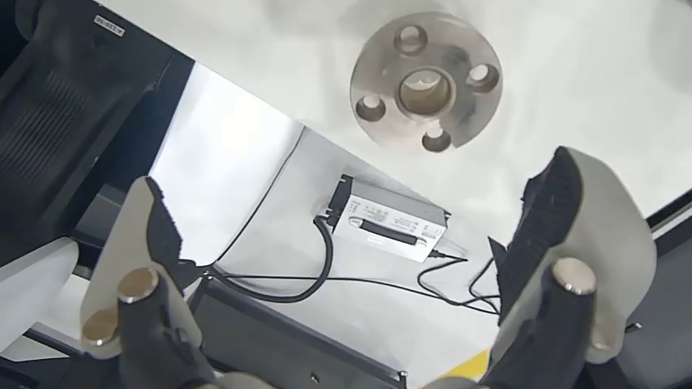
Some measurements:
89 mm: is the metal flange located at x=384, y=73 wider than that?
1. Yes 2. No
2
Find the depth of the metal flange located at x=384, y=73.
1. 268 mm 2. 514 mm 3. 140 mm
3
